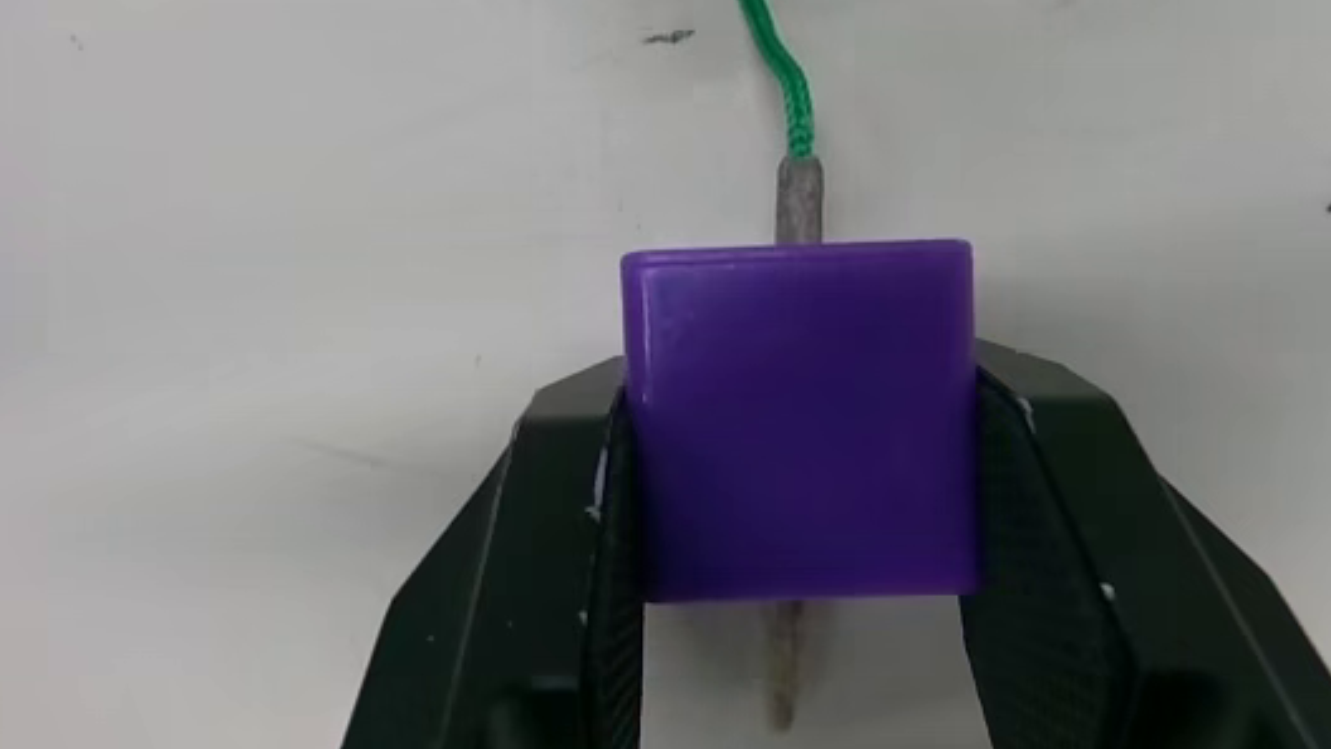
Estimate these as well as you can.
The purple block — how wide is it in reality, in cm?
approx. 2.7 centimeters
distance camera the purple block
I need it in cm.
approx. 7.9 centimeters
